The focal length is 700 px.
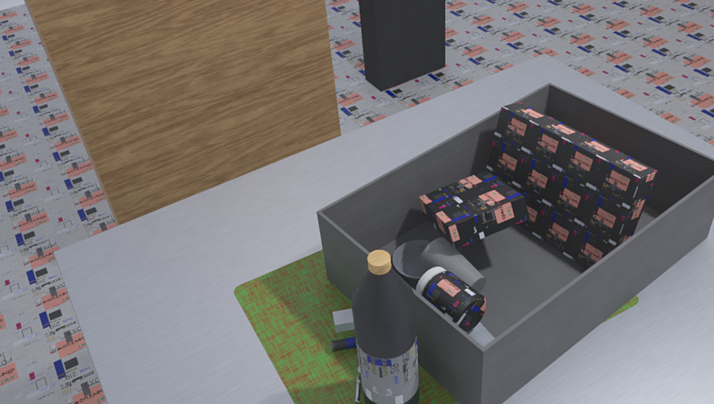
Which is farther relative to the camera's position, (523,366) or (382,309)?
(523,366)

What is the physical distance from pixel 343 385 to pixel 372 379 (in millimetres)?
130

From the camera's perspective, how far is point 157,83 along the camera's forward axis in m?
2.125

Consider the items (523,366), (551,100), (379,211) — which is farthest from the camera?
(551,100)

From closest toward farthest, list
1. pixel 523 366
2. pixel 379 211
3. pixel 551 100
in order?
1. pixel 523 366
2. pixel 379 211
3. pixel 551 100

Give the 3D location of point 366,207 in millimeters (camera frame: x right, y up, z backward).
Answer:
(18, -10, -1282)

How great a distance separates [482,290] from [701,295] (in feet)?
1.231

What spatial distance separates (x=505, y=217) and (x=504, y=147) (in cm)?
19.5

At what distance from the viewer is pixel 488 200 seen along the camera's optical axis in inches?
48.37

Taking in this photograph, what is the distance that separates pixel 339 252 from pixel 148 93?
1174mm

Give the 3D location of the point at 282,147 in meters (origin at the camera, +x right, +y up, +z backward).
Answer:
(-0.266, 0.194, -2.500)

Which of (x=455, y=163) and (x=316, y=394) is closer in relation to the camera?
(x=316, y=394)

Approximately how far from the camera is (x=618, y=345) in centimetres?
115.1

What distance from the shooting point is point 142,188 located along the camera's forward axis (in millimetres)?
2293

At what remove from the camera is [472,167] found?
1.431m

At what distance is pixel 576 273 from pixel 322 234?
46.9 centimetres

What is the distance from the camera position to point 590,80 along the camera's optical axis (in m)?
1.774

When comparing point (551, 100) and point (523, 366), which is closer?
point (523, 366)

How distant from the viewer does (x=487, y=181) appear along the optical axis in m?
1.304

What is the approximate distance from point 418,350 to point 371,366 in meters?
0.151

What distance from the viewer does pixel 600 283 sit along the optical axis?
110.0 centimetres

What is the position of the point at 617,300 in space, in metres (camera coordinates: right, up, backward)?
(0.441, -0.168, -1.184)

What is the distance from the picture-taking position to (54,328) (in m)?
2.497
